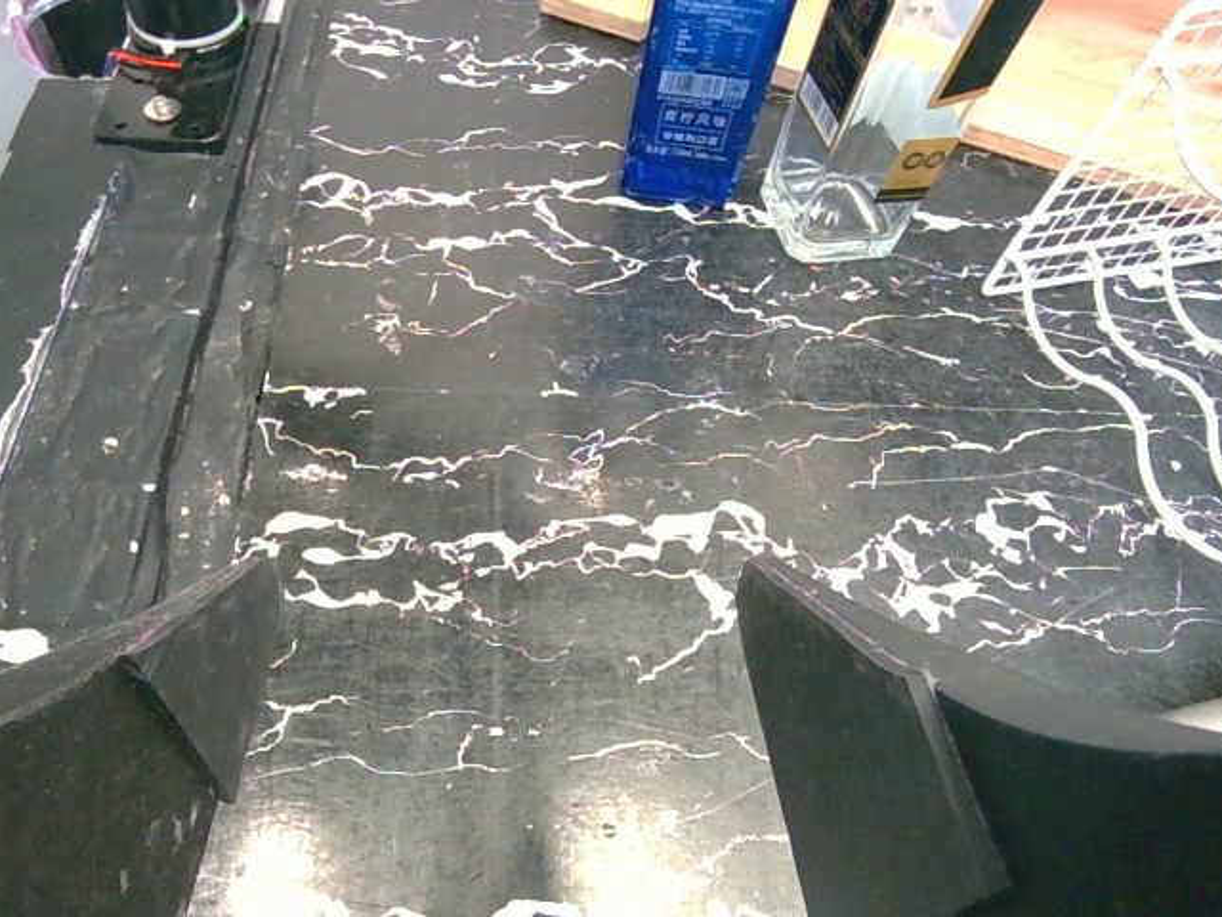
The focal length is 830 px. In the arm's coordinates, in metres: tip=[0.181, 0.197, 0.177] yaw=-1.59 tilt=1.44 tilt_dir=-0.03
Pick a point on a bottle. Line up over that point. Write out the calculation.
Bottle: at (907, 56)
Going straight down, the gripper lands at: (474, 776)
Offset right in the image ≈ 0.166 m
Offset up in the image ≈ 0.252 m
Image right, in the arm's axes = (cos(yaw), sin(yaw)) = (cos(-1.59), sin(-1.59)) = (-0.019, -1.000)
Image up, in the arm's axes = (-sin(yaw), cos(yaw)) = (1.000, -0.019)
Move = offset right * image right + offset up * image up = 0.166 * (-0.019, -1.000) + 0.252 * (1.000, -0.019) = (0.249, -0.171) m
Target = tip + move = (0.181, 0.197) + (0.249, -0.171) = (0.430, 0.026) m
Distance to move = sqrt(0.249^2 + (-0.171)^2) = 0.302 m
Lined up before moving (within 0.02 m)? 0.302 >= 0.02, so no
